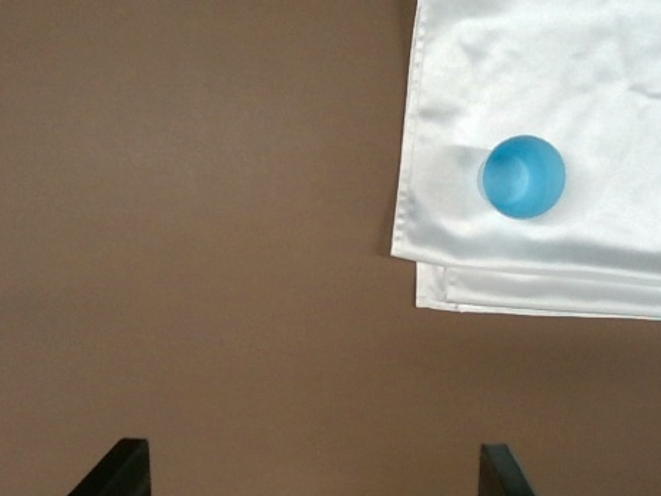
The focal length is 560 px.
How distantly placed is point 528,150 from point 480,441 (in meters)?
0.32

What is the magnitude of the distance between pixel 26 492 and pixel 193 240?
36.2 cm

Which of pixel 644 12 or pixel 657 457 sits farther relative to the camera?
pixel 657 457

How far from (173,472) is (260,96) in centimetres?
43.2

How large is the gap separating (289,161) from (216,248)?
123mm

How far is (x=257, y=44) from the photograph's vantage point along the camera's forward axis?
59.7cm

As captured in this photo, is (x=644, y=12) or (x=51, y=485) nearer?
(x=644, y=12)

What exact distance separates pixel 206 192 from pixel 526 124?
1.135ft

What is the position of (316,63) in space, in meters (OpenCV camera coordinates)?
(-0.014, -0.194, 0.593)

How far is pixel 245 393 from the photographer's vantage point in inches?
24.74

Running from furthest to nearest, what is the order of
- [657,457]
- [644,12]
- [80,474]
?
[80,474]
[657,457]
[644,12]

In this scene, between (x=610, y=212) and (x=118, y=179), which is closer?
(x=610, y=212)

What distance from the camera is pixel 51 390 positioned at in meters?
0.65

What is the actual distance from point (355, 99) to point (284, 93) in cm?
7.5

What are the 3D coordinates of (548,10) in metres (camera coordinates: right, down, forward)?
(0.221, -0.240, 0.561)

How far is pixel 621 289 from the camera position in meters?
0.58

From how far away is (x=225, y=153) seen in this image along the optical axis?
60.9 centimetres

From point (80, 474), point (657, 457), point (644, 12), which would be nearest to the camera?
point (644, 12)

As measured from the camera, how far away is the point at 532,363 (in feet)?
1.96

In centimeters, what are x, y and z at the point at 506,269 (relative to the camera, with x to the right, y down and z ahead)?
(18.5, 2.2, 58.3)

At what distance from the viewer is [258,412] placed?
2.062ft

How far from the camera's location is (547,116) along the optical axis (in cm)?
57.3

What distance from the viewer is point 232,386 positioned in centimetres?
62.9
